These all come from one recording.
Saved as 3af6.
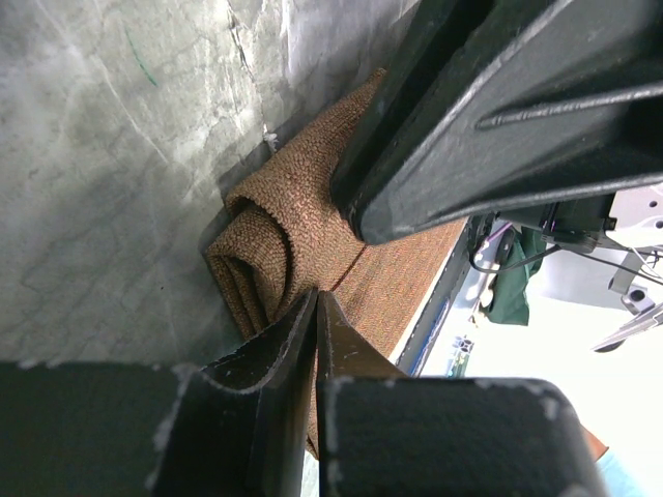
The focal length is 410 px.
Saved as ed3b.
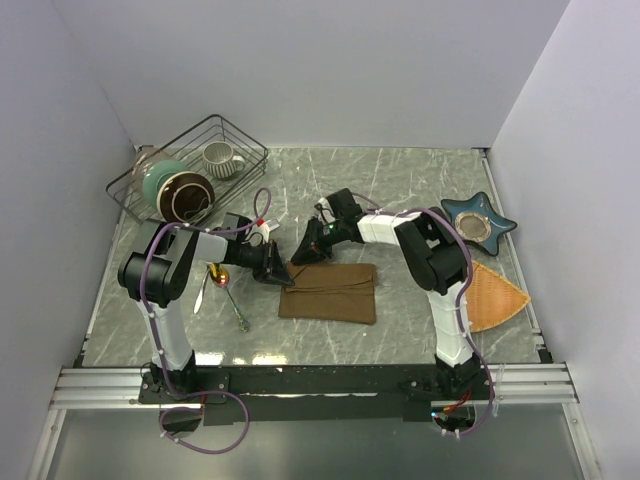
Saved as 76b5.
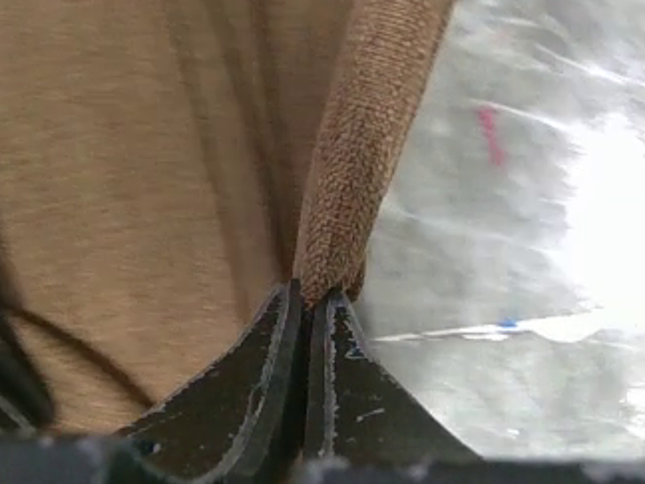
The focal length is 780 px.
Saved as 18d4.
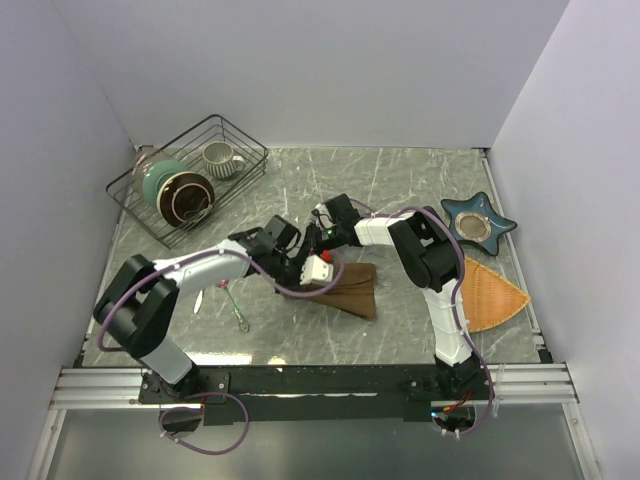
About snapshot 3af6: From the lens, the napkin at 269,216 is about 4 inches away.
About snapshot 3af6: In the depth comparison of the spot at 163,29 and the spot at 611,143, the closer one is the spot at 163,29.
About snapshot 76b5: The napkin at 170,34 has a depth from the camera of 7 inches.
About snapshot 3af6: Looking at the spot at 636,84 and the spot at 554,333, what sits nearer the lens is the spot at 636,84.
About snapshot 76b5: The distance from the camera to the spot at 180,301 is 7 inches.
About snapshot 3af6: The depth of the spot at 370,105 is 4 inches.
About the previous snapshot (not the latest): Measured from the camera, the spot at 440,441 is 3 inches away.
